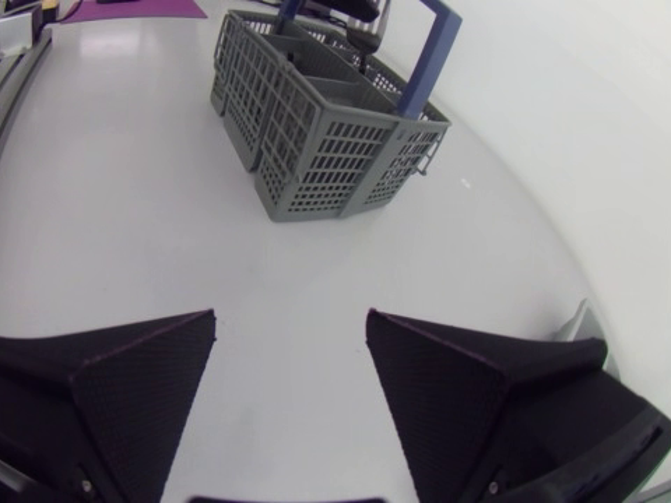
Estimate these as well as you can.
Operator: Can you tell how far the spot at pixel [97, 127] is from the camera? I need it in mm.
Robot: 236 millimetres
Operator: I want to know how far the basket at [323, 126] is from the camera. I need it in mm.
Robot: 191 millimetres
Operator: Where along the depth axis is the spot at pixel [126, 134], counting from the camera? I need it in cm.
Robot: 24.8 centimetres
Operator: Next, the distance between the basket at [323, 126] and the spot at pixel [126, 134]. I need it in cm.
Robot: 20.8 centimetres
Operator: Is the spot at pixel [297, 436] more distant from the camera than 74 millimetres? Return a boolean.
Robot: true
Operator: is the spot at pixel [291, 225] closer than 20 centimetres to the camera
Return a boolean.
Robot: false
